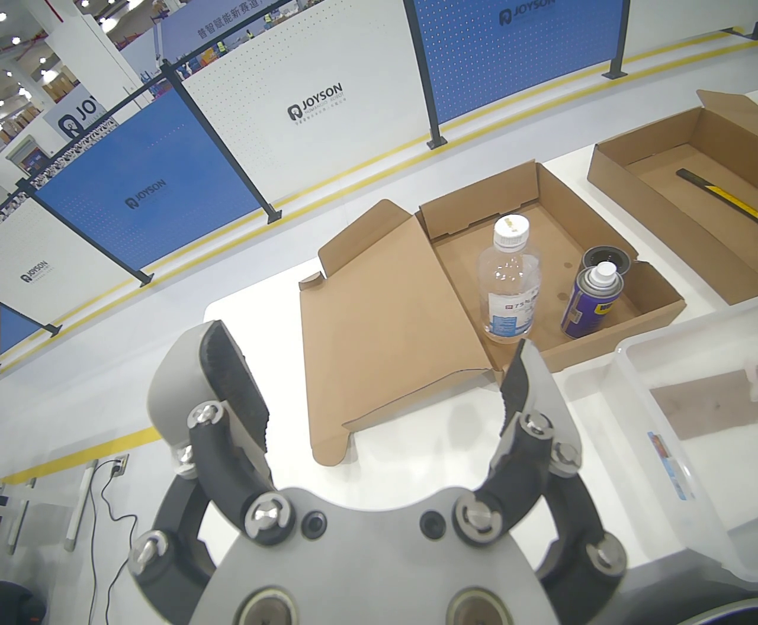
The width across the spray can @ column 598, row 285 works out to 4.5 cm.
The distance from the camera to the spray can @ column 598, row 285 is 28.3 cm.
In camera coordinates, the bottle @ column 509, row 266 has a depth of 27.8 cm.
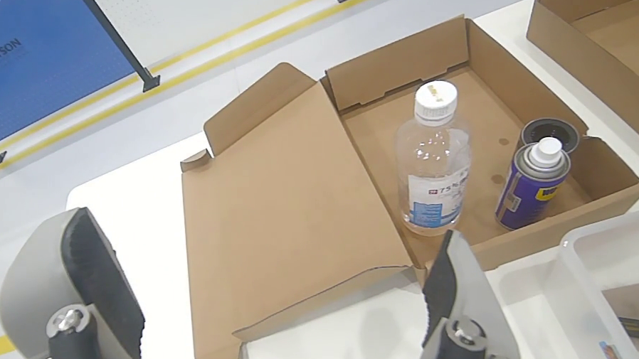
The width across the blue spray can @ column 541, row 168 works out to 4.5 cm.
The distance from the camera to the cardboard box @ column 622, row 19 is 44.3 cm.
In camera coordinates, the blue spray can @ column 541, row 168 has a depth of 28.5 cm.
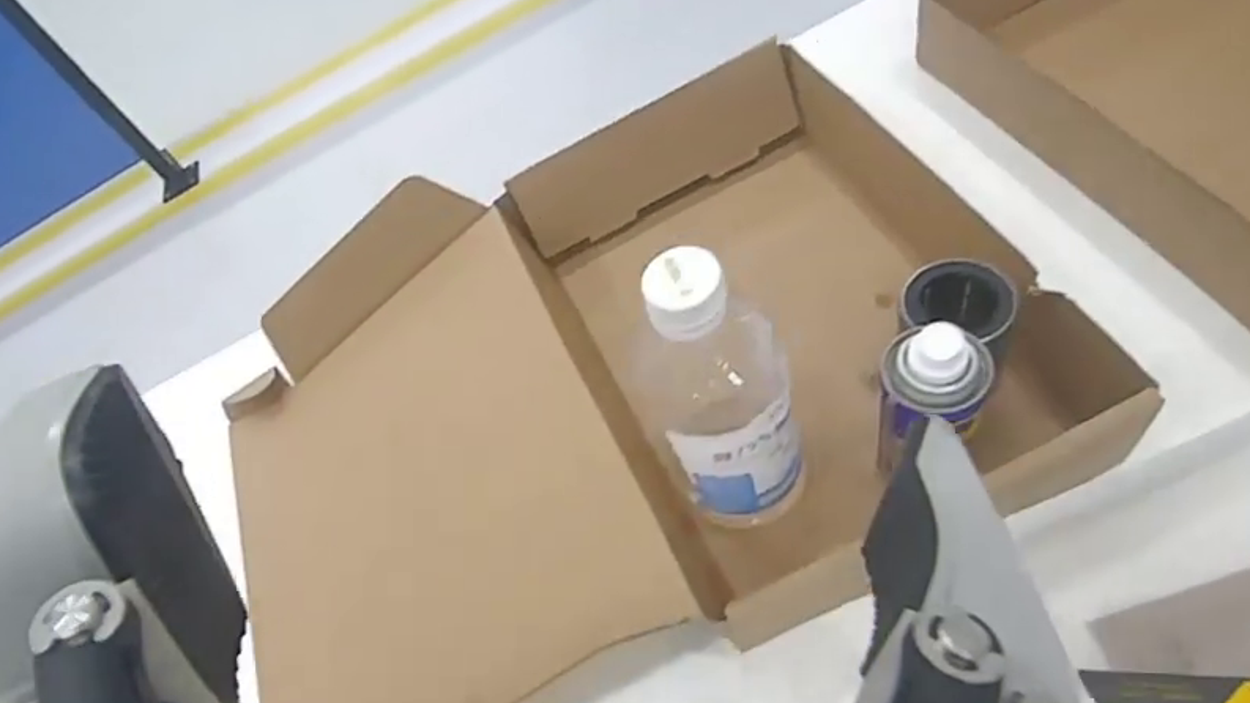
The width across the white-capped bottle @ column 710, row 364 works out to 6.1 cm.
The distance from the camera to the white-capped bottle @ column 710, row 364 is 29.6 cm.
